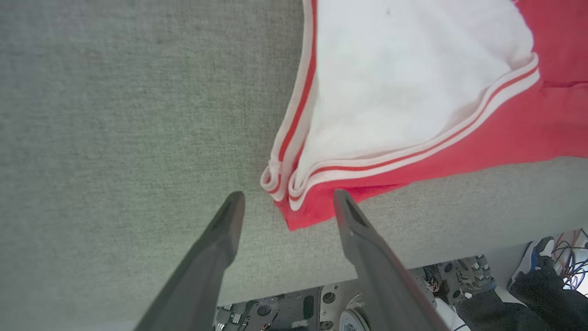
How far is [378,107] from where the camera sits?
0.117 meters

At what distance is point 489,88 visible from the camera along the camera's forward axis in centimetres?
12.8

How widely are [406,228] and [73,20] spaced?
225 millimetres

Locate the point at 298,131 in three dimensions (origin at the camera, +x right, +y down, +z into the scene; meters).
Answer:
(0.003, -0.014, 0.116)

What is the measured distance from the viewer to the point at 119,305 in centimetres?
14.6

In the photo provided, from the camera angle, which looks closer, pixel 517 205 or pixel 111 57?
pixel 111 57

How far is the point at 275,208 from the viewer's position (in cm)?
13.9

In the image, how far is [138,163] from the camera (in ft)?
0.377

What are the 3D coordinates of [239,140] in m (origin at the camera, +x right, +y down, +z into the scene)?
(-0.029, -0.010, 0.121)

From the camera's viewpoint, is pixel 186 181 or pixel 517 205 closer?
pixel 186 181

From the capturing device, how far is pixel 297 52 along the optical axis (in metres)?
0.112

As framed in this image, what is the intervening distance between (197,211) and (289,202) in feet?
0.178

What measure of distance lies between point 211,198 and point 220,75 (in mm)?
68

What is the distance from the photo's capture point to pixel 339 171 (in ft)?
0.408

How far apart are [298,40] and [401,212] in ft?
0.447

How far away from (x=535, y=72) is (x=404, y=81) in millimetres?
91

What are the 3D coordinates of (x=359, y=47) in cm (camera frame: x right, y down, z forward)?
(3.1, -5.3, 10.5)

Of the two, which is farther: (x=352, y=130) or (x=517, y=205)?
(x=517, y=205)

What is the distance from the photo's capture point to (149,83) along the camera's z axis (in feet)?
0.338

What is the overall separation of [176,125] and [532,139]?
229mm

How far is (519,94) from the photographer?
0.132 meters
